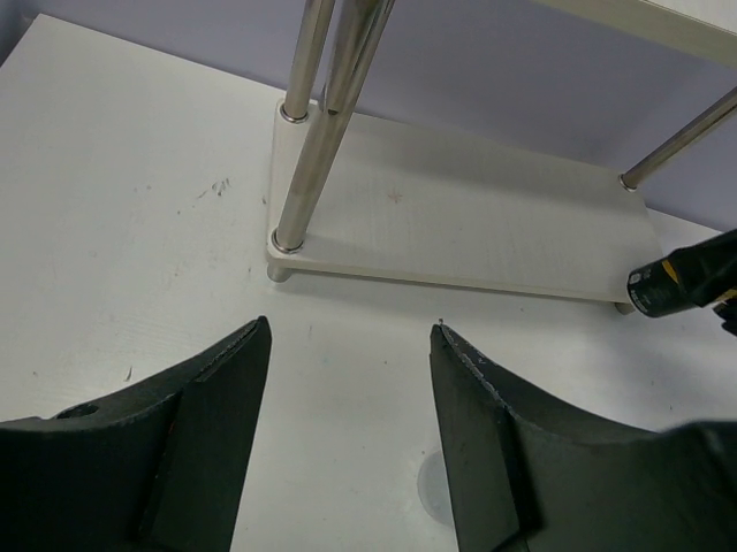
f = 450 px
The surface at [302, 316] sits 18.1 inches from the camera.
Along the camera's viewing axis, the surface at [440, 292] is 20.6 inches out.
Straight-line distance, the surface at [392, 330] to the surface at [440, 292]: 3.2 inches.
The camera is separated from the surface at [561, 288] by 19.7 inches.
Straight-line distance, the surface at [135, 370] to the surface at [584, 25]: 22.4 inches.
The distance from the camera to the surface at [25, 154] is 17.4 inches.
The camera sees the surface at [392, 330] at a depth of 19.1 inches.
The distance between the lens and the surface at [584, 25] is 18.9 inches.
